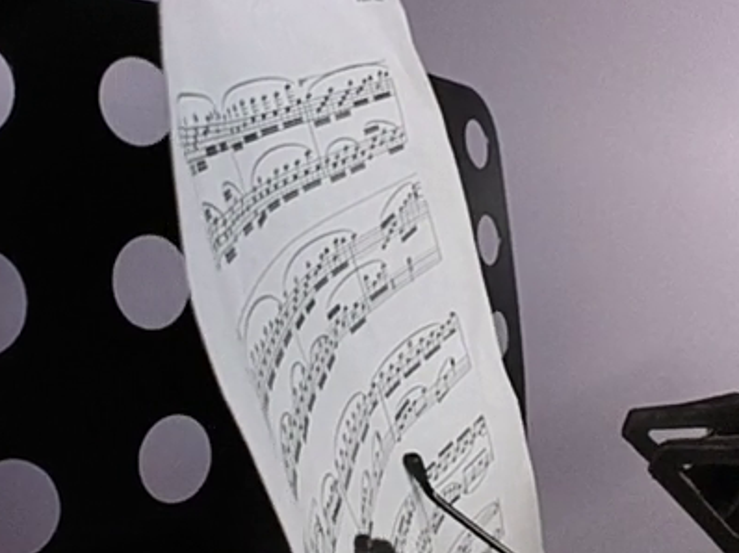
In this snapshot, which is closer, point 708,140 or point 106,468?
point 106,468

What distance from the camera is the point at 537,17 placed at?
0.66m

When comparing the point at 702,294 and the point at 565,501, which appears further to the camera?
the point at 565,501

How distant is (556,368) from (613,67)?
0.34 metres

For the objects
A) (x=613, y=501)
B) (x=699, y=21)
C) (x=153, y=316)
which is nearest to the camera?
(x=153, y=316)

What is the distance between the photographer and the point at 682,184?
0.61 meters

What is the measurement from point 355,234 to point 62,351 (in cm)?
9.1

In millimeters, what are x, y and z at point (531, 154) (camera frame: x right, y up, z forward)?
(181, 133, 677)

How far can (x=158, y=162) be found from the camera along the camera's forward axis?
143 mm

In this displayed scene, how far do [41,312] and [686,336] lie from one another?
648 millimetres

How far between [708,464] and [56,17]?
0.31m

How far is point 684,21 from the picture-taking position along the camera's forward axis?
58.6 cm

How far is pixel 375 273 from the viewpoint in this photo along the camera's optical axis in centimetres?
19.1

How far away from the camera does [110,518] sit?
126 millimetres

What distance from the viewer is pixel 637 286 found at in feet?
2.10

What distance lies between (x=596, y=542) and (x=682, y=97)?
20.21 inches

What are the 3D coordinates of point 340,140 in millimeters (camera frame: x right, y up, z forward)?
(-8, 40, 182)

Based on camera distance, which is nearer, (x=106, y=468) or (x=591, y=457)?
(x=106, y=468)

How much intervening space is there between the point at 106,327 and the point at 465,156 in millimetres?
179

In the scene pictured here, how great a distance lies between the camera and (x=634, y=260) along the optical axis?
2.097 ft

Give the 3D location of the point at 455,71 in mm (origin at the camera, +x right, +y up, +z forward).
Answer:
(102, 236, 704)

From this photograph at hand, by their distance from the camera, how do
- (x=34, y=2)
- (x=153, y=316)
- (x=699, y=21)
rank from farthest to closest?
(x=699, y=21), (x=153, y=316), (x=34, y=2)

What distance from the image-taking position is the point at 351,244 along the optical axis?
0.18 metres
